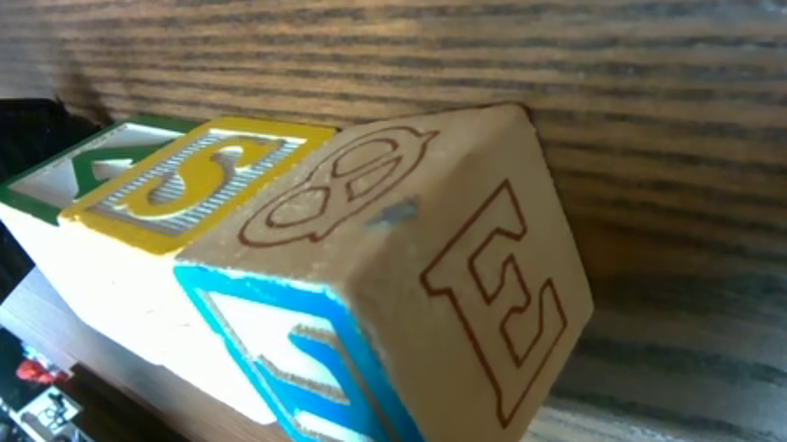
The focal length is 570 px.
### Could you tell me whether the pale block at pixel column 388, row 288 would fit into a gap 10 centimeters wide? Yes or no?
yes

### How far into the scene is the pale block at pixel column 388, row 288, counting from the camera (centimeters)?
4.7 centimeters

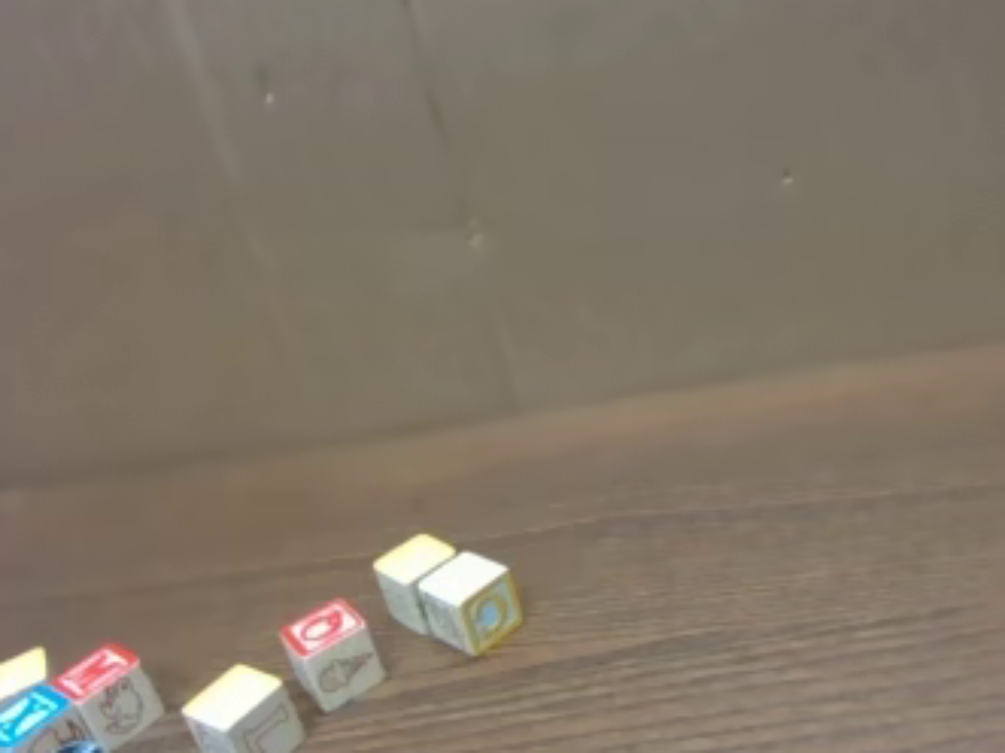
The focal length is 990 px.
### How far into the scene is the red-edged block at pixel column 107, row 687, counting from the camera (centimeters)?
41.7 centimeters

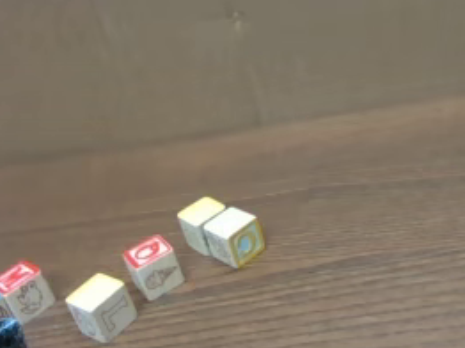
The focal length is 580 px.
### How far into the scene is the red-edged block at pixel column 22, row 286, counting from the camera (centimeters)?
41.7 centimeters

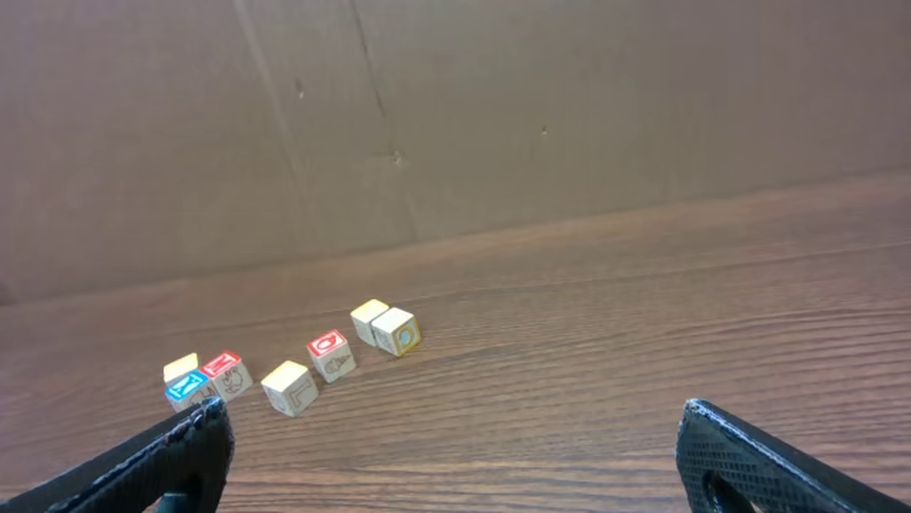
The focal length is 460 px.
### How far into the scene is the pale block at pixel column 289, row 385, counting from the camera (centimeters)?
37.7 centimeters

